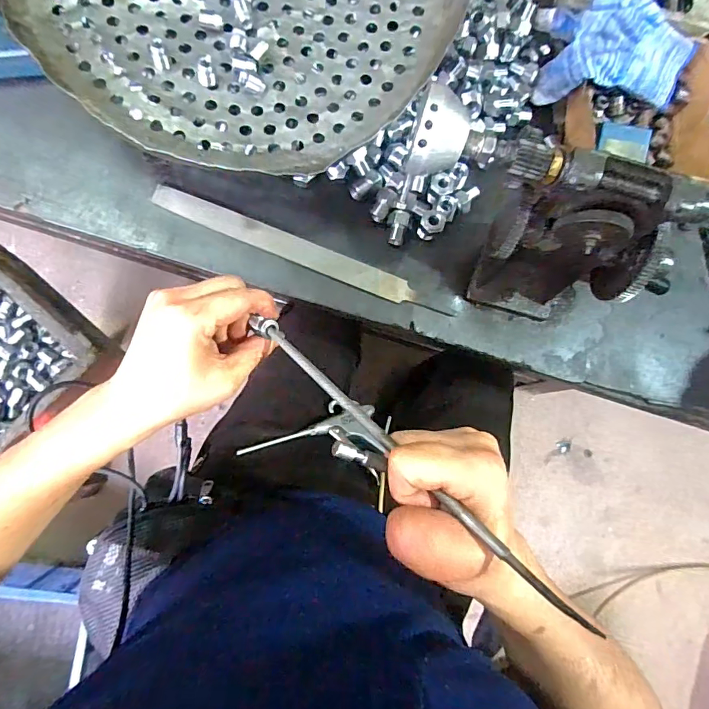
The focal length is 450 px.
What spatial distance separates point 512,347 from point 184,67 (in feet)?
1.293

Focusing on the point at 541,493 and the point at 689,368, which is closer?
the point at 689,368

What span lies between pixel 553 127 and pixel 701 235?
19.5 centimetres

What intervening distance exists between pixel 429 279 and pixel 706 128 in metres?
0.314

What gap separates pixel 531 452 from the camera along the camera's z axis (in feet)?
3.500

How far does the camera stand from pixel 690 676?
1056 mm

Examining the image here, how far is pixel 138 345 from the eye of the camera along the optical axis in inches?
10.87

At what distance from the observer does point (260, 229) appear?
42.4cm

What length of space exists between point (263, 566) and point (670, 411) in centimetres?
41.9

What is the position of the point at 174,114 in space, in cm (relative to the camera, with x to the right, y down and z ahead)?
(-15.3, -20.4, 37.9)

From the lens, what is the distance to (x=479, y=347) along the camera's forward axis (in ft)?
1.461

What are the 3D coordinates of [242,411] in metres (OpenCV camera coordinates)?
(-0.138, 0.069, 0.553)

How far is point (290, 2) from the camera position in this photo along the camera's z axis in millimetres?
415

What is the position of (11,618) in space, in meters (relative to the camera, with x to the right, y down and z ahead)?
(-0.657, 0.505, 0.859)

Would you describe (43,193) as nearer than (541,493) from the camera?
Yes

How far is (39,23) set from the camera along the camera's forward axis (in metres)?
0.369

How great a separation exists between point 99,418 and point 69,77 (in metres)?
0.287

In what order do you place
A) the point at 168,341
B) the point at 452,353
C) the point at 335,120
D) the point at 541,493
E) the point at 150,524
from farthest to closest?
the point at 541,493, the point at 452,353, the point at 150,524, the point at 335,120, the point at 168,341

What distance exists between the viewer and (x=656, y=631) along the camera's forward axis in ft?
3.481

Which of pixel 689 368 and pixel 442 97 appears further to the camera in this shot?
pixel 689 368

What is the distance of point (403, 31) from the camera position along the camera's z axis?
41.1 cm

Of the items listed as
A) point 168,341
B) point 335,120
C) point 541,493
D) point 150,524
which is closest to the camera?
point 168,341

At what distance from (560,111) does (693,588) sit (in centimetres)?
113.0
